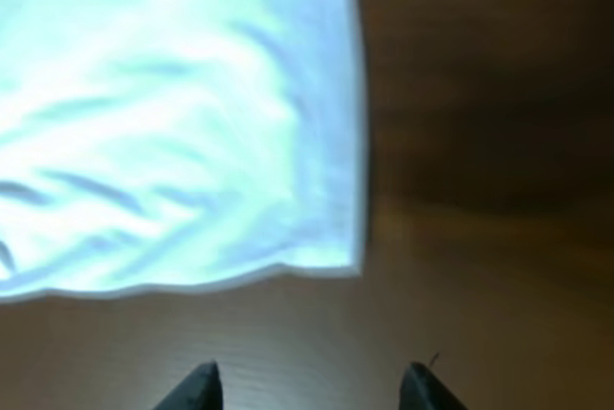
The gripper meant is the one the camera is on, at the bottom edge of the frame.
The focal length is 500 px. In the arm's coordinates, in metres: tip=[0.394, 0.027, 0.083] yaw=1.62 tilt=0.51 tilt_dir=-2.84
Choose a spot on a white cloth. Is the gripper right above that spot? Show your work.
White cloth: at (95, 99)
Where the gripper would land: (347, 331)
Gap right in the picture ≈ -0.103 m
Gap up in the picture ≈ 0.092 m
Picture right, in the arm's axes = (cos(yaw), sin(yaw)) = (cos(1.62), sin(1.62)) = (-0.049, 0.999)
Picture up, in the arm's axes = (-sin(yaw), cos(yaw)) = (-0.999, -0.049)
Move = gap right × picture right + gap up × picture up = -0.103 × (-0.049, 0.999) + 0.092 × (-0.999, -0.049) = (-0.087, -0.107) m
Target = tip + move = (0.394, 0.027) + (-0.087, -0.107) = (0.307, -0.080) m
Distance to move = √((-0.087)² + (-0.107)²) = 0.138 m
Lined up (within 0.02 m)? 0.138 ≥ 0.02, so no
